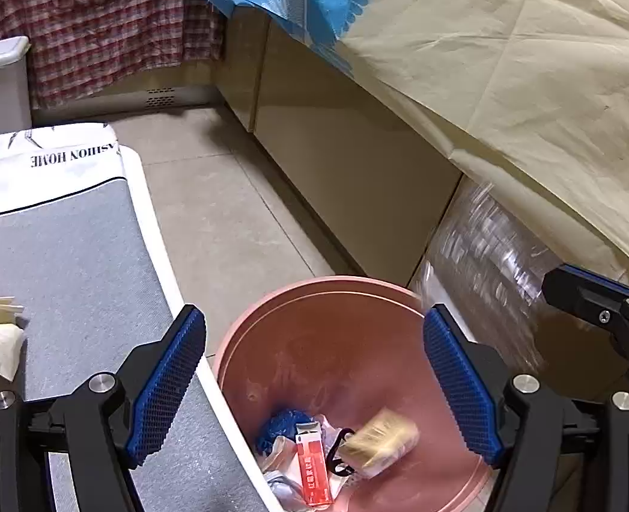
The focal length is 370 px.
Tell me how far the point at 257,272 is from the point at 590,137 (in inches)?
24.43

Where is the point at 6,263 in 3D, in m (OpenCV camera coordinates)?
(-0.264, 0.016, 0.237)

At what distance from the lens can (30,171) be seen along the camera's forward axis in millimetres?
313

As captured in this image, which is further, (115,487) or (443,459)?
(443,459)

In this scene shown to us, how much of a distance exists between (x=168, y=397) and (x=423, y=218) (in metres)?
0.44

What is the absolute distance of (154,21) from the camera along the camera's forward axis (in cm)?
85.4

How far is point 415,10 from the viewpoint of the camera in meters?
0.32

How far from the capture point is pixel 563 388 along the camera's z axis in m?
0.33

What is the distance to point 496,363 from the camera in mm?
85

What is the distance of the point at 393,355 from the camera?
0.40 m

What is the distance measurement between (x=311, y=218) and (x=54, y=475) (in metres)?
0.77

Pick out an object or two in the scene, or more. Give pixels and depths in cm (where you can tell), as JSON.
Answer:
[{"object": "cream cloth", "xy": [585, 20], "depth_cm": 19.1}, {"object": "pink basin", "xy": [315, 309], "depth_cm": 37.2}, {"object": "grey table", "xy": [75, 279], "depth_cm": 24.6}, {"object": "tissue pack", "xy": [378, 441]}]

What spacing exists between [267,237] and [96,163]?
482 mm

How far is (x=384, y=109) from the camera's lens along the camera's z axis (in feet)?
1.60

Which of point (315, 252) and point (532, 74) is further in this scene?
point (315, 252)

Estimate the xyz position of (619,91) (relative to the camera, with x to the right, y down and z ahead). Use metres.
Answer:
(0.229, -0.113, 0.185)

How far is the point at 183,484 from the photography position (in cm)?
16.7

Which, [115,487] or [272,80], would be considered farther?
[272,80]
